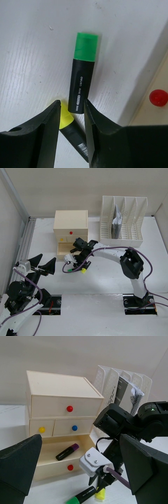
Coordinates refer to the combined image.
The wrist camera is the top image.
Q: For this image, determine the depth of the green highlighter at [81, 73].
[A] 17.3 centimeters [B] 31.9 centimeters [C] 9.4 centimeters
A: [A]
Q: So how far away from us is the yellow highlighter at [65, 120] in this picture?
[A] 39.2 centimeters [B] 18.7 centimeters
A: [B]
Q: distance from camera to the spot at [54, 138]?
[A] 11.0 centimeters [B] 19.7 centimeters [C] 35.3 centimeters
A: [A]
Q: How far is it from the spot at [54, 138] over to the spot at [120, 25]?
[A] 15.0 centimeters [B] 7.5 centimeters
A: [A]
Q: Measure the straight-line distance from the green highlighter at [81, 73] to the yellow highlighter at [65, 120].
[A] 6.8 centimeters [B] 4.2 centimeters
A: [A]
Q: is the spot at [12, 112] nearer to camera compared to the spot at [10, 16]
[A] Yes [B] No
A: [B]
Q: What's the depth of the spot at [128, 24] in this frame?
[A] 17.4 centimeters [B] 8.4 centimeters
A: [A]
